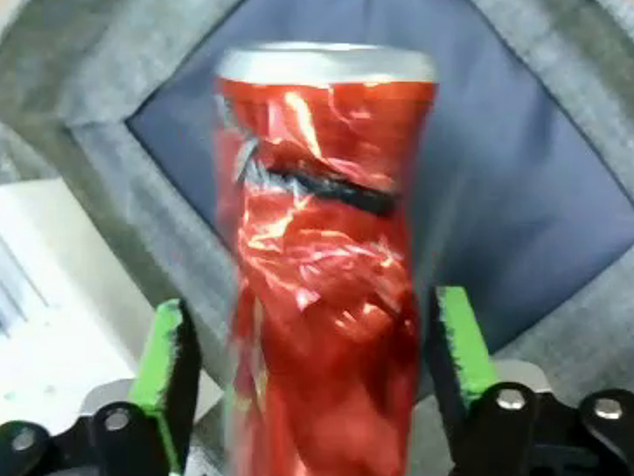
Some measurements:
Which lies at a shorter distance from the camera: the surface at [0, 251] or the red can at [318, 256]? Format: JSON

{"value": "red can at [318, 256]"}

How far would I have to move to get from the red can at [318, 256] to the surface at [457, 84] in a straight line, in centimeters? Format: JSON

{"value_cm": 16}

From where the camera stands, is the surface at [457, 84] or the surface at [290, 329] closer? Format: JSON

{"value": "surface at [290, 329]"}

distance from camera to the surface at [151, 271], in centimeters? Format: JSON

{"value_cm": 29}

